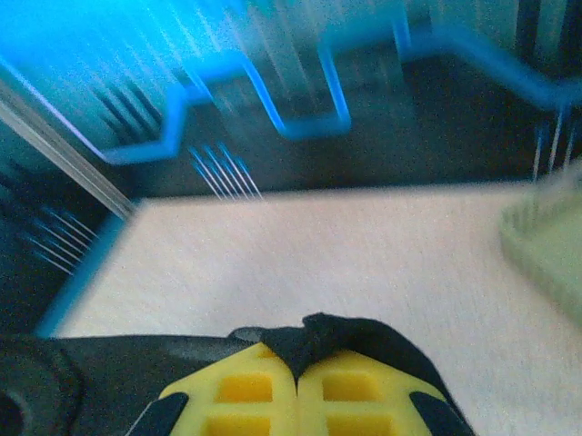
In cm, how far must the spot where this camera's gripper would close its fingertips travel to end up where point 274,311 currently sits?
49.7

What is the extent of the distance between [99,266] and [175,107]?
0.447 m

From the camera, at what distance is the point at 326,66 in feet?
1.624

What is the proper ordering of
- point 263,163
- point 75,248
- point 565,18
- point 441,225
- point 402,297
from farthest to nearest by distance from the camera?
point 75,248
point 263,163
point 441,225
point 402,297
point 565,18

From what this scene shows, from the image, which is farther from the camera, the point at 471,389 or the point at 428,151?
the point at 428,151

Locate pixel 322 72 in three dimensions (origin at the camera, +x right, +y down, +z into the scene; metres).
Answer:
(0.043, -0.212, 0.503)

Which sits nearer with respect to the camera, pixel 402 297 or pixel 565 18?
pixel 565 18

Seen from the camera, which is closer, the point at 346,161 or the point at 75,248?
the point at 346,161

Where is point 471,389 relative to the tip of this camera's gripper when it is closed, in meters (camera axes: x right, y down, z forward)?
(0.209, 0.162, 0.321)

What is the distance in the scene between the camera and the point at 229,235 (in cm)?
72.1

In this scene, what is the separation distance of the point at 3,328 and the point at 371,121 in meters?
0.822

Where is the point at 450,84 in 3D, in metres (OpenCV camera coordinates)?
(0.209, -0.182, 0.467)

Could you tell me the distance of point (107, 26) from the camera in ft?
1.747

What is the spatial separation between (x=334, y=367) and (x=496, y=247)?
0.517 m

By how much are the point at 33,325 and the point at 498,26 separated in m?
0.988

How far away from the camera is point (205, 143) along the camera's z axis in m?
0.690

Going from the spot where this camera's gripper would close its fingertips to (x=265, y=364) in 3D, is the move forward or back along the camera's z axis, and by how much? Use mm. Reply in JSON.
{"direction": "back", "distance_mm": 20}

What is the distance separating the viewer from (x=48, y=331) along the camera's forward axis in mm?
769

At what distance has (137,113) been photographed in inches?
26.39

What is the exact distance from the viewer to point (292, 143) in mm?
632

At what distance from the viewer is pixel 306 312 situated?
554 mm

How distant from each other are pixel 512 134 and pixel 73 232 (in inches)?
36.24

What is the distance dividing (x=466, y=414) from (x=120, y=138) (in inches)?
30.29

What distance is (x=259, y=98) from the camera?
569 mm

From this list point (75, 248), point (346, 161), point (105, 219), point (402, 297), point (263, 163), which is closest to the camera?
point (402, 297)

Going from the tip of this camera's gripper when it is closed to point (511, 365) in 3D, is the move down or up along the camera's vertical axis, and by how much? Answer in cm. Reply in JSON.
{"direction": "down", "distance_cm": 13.4}

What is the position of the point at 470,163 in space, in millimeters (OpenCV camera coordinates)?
(283, -93, 561)
